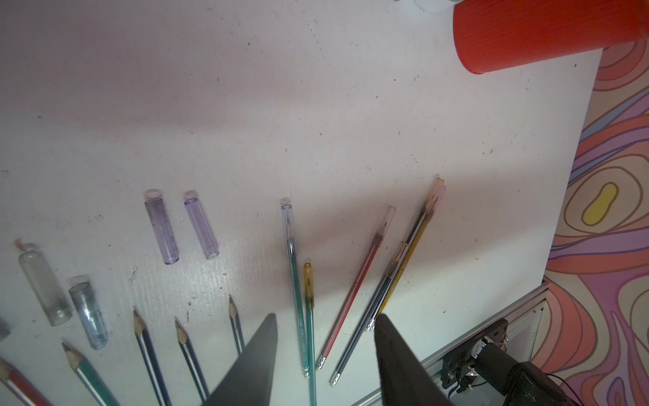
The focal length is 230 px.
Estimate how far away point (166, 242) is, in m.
0.168
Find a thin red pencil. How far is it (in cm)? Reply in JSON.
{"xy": [382, 231], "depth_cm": 26.6}
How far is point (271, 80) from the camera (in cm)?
18.1
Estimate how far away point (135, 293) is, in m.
0.171
